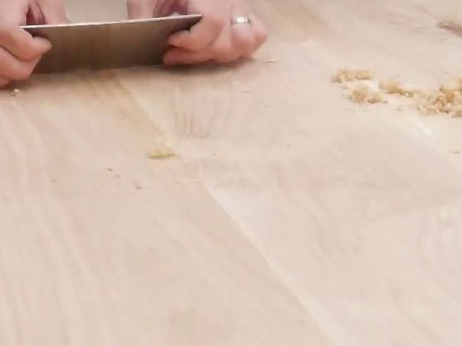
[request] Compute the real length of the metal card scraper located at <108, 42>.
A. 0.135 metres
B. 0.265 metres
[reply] A. 0.135 metres
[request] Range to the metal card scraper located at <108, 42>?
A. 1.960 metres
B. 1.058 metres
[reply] B. 1.058 metres
